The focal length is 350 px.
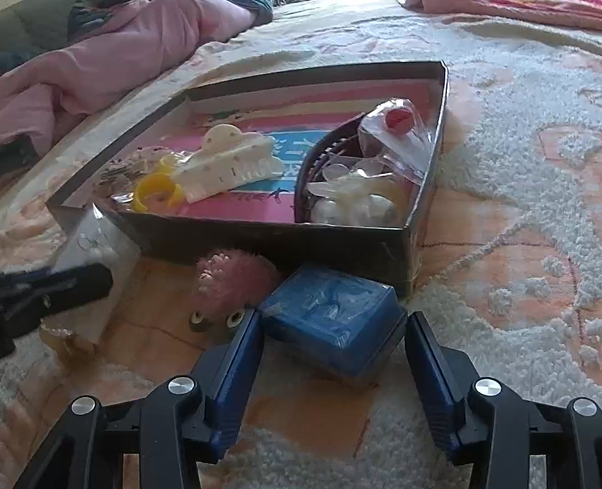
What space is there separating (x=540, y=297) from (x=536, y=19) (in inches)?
27.85

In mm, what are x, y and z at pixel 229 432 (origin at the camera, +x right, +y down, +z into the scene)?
(-18, 46, 74)

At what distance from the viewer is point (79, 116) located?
2.181ft

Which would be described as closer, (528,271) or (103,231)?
(528,271)

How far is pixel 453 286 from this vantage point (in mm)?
136

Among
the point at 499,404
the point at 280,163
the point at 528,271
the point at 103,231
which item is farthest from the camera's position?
the point at 280,163

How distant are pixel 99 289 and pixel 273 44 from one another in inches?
25.44

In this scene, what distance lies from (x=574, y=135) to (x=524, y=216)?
11.4 cm

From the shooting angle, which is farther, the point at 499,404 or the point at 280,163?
the point at 280,163

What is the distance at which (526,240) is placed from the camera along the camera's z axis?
14.0 centimetres

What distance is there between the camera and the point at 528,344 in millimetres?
102

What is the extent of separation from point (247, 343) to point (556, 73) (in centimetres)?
41.7

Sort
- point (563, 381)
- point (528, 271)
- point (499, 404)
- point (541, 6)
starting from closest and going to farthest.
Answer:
1. point (499, 404)
2. point (563, 381)
3. point (528, 271)
4. point (541, 6)

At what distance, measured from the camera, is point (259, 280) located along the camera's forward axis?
0.430 feet

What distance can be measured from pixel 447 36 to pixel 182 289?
0.51 metres

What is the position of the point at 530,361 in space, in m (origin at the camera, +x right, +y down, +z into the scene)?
(0.080, 0.043, 0.097)

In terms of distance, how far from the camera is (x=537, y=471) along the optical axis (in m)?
0.07

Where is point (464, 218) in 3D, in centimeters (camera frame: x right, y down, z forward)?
(8.4, -1.3, 16.4)

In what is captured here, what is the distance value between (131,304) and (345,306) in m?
0.13

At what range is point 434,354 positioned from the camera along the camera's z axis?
3.40 inches

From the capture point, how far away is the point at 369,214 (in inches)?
5.78

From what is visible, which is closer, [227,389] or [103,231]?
[227,389]

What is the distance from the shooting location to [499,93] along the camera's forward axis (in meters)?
0.26
